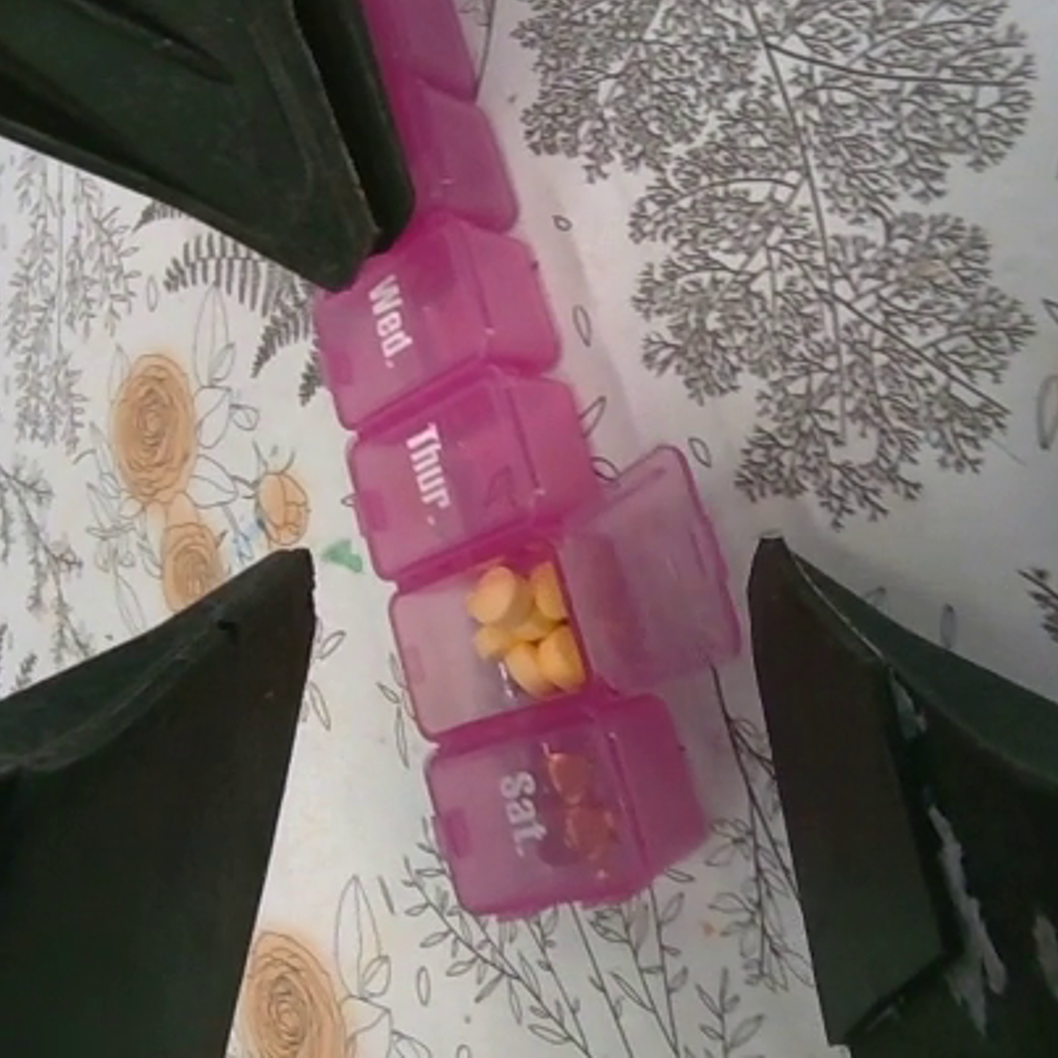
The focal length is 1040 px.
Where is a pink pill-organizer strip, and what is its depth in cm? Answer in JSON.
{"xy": [560, 794], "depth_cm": 15.8}
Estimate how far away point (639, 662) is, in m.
0.164
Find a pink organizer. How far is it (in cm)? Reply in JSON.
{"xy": [450, 303], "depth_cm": 17.4}
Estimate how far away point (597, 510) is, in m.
0.171
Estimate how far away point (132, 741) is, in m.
0.085
